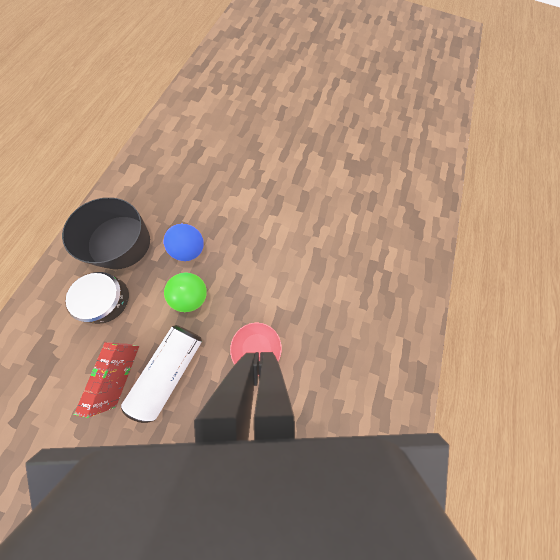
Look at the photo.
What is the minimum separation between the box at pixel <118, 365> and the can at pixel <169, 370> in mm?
22 millimetres
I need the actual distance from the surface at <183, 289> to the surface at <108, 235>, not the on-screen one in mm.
220 millimetres
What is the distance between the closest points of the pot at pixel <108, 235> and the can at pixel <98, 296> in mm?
9 millimetres
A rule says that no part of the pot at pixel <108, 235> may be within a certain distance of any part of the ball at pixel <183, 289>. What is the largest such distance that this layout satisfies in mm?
84 millimetres
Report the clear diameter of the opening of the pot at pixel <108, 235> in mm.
122 millimetres
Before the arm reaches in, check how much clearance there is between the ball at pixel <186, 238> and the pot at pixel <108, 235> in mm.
37 millimetres
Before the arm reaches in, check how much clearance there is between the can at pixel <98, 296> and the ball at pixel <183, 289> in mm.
74 millimetres
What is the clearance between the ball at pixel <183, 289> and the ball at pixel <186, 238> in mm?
27 millimetres
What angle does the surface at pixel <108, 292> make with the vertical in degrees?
90°
